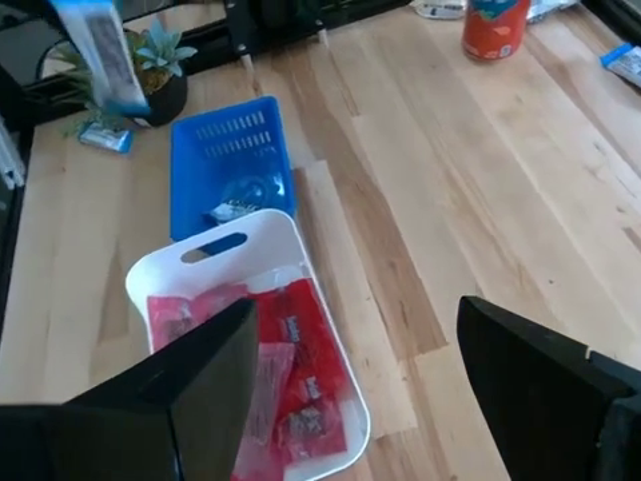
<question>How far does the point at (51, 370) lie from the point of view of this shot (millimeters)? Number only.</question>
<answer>396</answer>
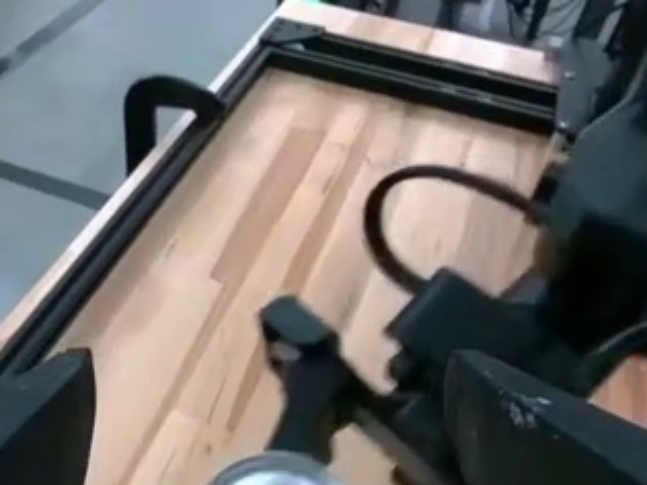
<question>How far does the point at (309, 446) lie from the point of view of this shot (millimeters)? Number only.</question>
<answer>274</answer>
